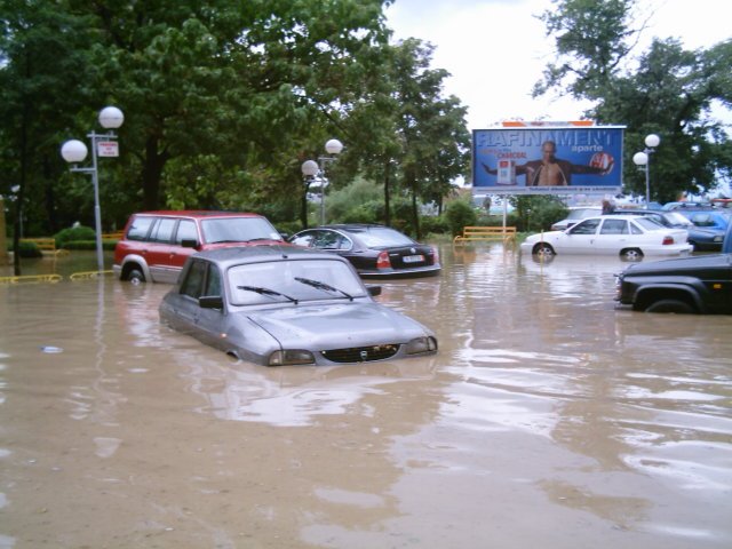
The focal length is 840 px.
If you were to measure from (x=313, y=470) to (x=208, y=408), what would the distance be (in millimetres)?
1820

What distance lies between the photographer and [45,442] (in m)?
5.79

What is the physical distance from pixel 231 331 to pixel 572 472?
411cm

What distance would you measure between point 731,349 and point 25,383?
7.31m

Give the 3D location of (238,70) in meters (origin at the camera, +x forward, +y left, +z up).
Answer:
(23.88, 3.63, 5.82)

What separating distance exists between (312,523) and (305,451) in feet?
4.12

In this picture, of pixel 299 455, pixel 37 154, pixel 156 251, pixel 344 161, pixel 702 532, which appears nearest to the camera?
pixel 702 532

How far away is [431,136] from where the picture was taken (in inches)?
1550

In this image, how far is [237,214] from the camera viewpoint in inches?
643

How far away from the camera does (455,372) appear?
26.2ft

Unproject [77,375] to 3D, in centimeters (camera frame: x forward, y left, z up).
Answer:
(809, 279, -98)

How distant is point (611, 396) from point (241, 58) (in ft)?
62.8

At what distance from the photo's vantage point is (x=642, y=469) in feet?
16.5

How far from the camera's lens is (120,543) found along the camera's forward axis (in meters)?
4.00

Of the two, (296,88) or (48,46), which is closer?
(48,46)

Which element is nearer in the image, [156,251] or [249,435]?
[249,435]

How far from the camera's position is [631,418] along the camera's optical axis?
6.25 metres

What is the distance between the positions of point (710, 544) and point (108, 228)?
157 ft

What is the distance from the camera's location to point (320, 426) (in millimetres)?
6086

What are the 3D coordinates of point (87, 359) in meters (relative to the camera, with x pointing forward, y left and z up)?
(8.91, 2.96, -0.91)

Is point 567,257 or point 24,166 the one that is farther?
point 567,257

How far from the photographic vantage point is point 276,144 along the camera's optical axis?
2508cm

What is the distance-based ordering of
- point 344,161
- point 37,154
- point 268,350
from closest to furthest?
1. point 268,350
2. point 37,154
3. point 344,161
